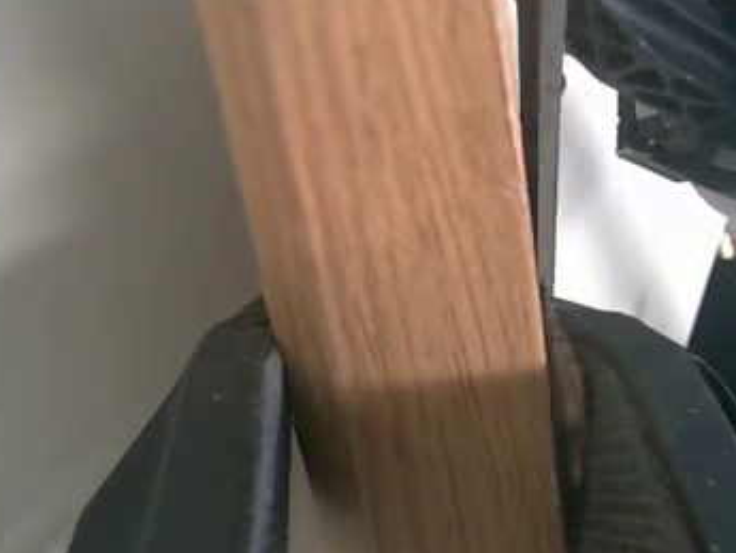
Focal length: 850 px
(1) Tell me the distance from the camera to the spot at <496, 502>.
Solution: ~79 mm
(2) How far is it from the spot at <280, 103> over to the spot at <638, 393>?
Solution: ~38 mm
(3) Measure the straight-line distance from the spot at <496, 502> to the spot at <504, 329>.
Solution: ~17 mm
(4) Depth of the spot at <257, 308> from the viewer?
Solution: ~87 mm
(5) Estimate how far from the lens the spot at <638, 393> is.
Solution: ~70 mm
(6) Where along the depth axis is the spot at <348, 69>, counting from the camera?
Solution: ~67 mm
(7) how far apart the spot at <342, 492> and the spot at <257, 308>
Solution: ~21 mm
